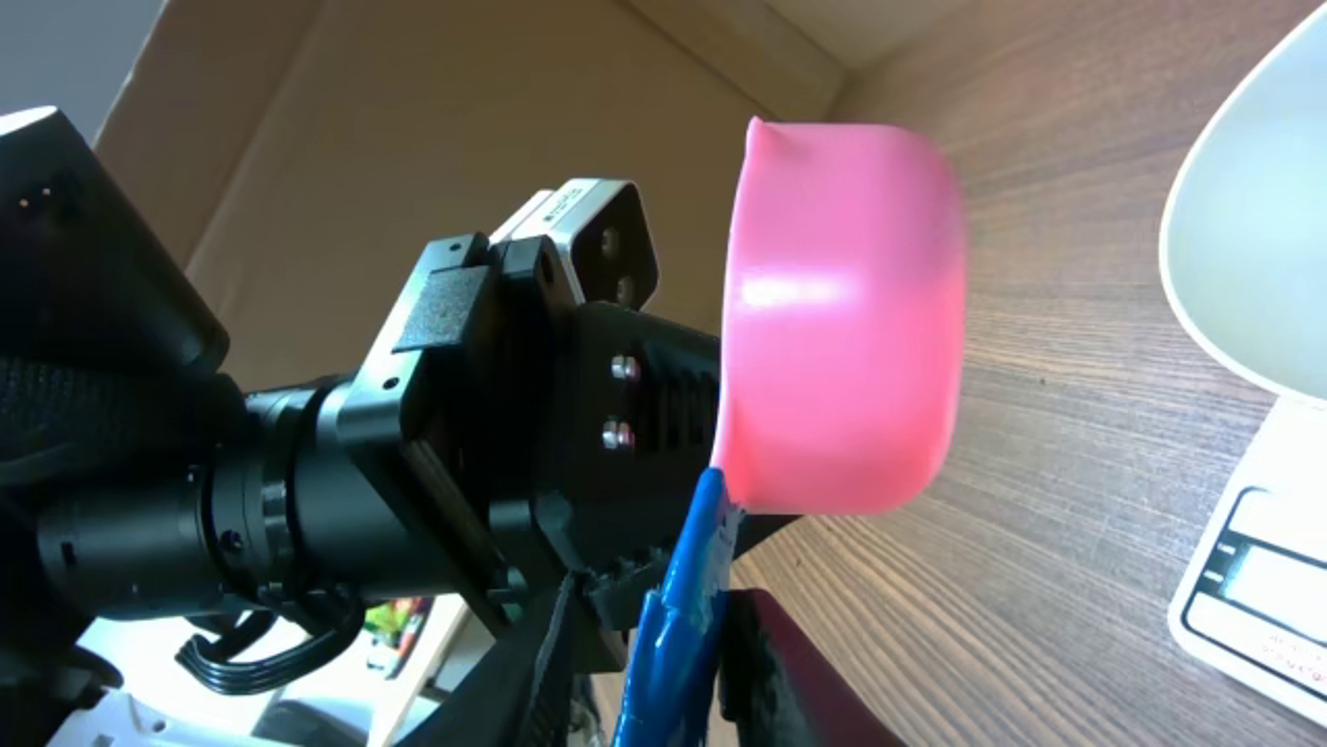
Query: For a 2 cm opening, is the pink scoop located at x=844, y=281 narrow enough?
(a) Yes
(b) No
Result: b
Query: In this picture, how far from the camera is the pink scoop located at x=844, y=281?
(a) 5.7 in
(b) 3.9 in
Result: b
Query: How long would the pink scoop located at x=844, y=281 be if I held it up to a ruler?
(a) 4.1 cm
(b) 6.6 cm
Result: b
